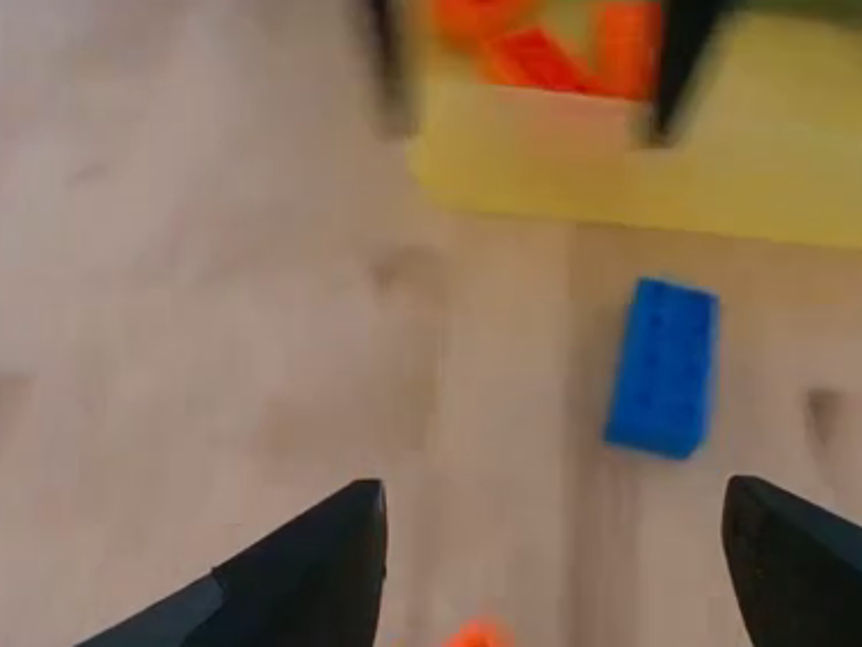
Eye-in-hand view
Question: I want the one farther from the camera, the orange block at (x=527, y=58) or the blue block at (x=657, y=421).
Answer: The orange block

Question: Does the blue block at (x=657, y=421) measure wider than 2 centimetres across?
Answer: Yes

